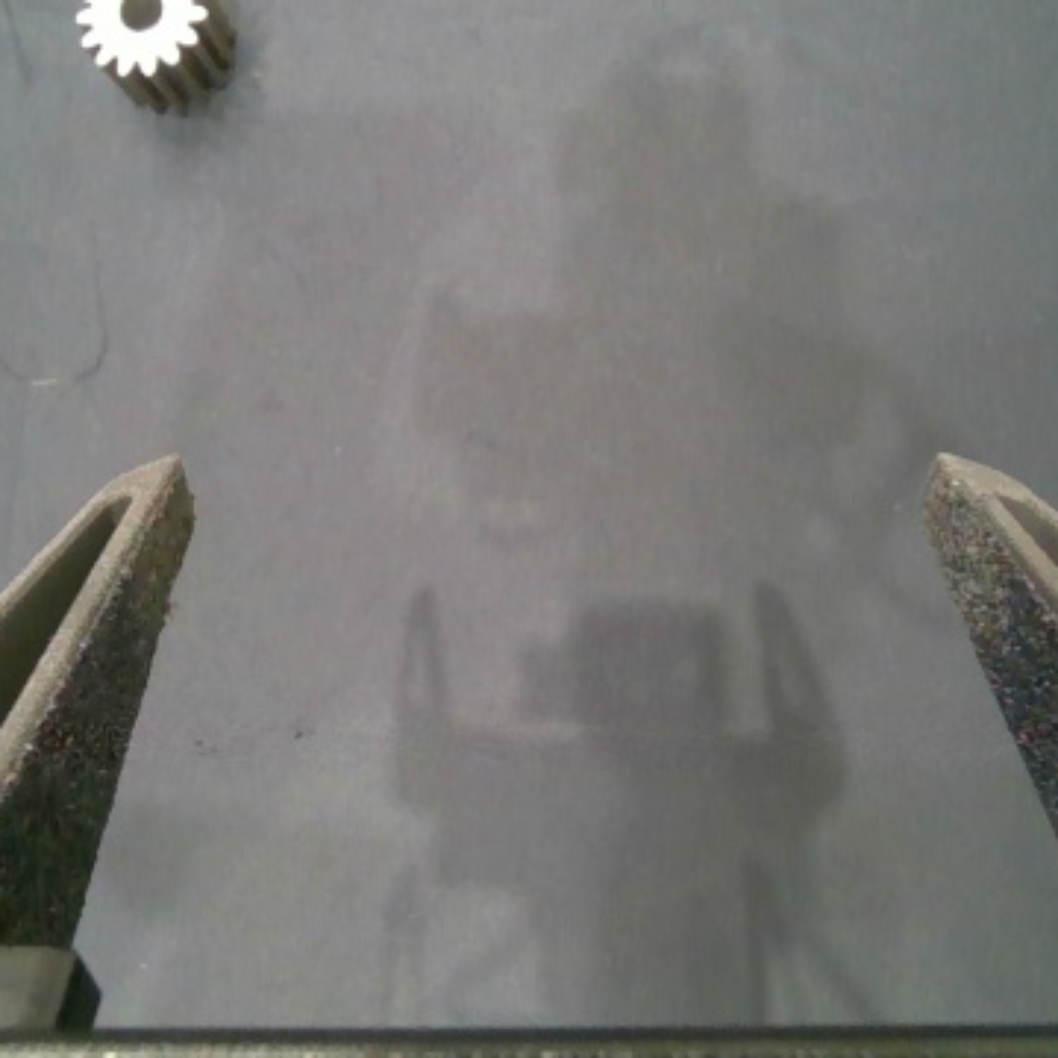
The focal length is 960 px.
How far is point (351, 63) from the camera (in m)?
0.30
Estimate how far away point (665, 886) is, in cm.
27.6
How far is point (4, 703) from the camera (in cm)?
9.0
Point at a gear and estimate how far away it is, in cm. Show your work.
Position in the image: (157, 72)
Endpoints: (92, 55), (233, 55)
Size in pixels = 233 - 92 = 141 px
Actual size ≈ 4.3 cm
Depth = focal length · actual size / size in pixels = 960 · 4.3 / 141 = 29.3 cm
